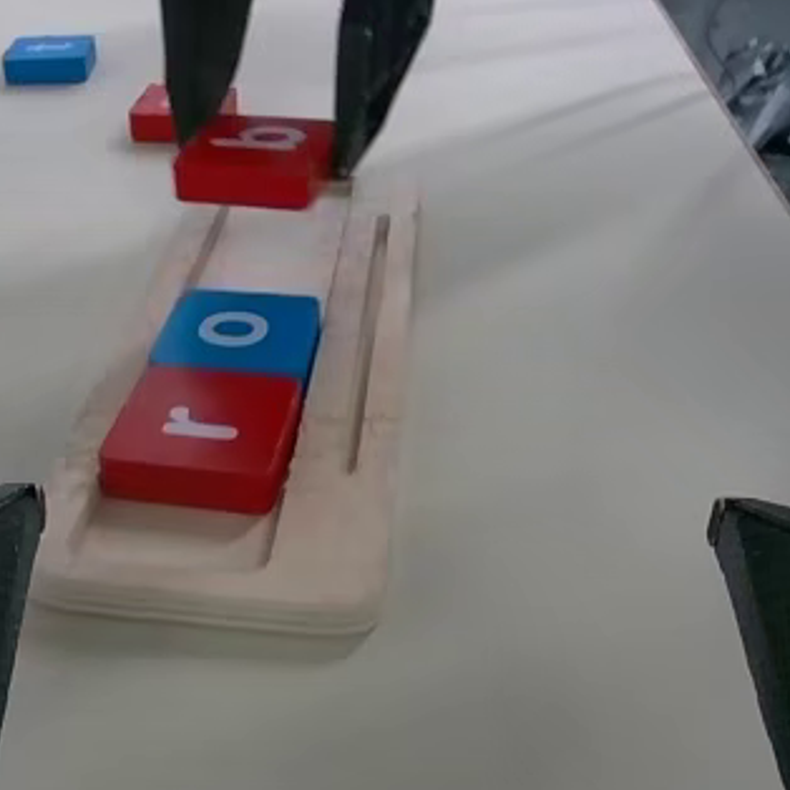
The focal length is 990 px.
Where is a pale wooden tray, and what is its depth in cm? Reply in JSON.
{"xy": [298, 569], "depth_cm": 14.3}
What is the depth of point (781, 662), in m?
0.089
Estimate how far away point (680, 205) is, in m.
0.272
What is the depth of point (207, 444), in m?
0.163
